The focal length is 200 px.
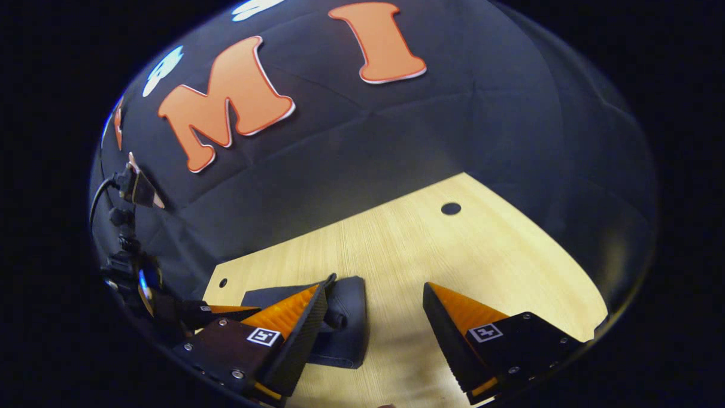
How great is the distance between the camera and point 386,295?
0.328 m

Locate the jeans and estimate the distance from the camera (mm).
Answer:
(349, 323), 274 mm

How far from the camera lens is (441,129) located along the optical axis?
18.30 inches

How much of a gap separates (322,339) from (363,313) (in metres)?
0.096

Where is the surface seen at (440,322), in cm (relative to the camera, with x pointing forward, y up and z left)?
(9.3, -8.6, -4.9)

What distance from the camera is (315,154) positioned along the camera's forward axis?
1.460 feet

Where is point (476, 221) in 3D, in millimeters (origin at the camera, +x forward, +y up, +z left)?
(407, -47, -276)

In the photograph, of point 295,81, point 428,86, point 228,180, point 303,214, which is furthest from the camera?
point 303,214

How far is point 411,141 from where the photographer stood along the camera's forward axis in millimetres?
473

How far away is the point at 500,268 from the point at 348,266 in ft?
1.100

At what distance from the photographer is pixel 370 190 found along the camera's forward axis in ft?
1.835

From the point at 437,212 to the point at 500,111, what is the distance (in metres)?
0.423

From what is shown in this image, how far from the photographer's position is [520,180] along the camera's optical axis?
1.712ft

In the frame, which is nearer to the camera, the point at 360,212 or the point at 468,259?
the point at 468,259

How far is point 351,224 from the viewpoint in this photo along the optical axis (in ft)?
1.896

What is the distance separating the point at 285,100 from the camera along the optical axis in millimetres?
336

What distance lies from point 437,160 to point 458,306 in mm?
521

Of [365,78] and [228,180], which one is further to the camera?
[228,180]
